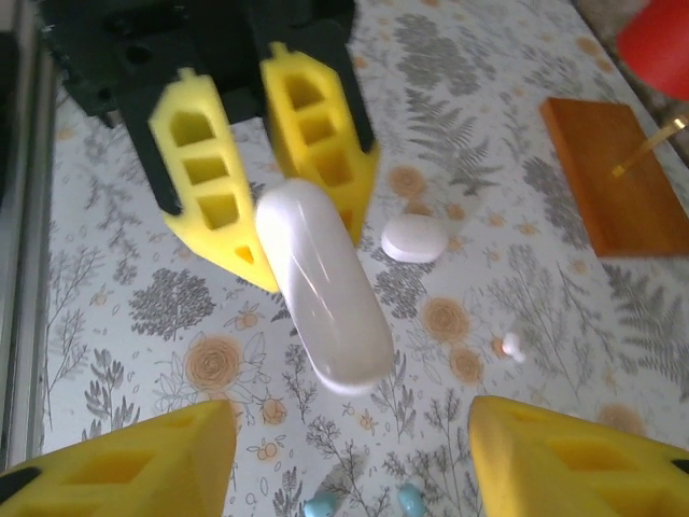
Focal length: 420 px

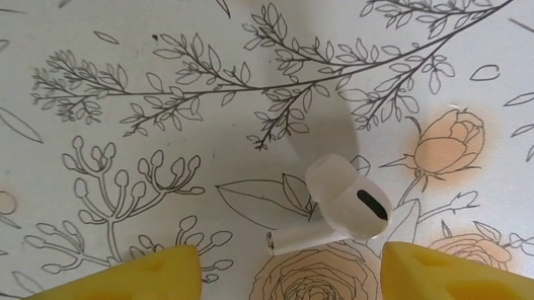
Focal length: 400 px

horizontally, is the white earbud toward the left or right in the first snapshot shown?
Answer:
right
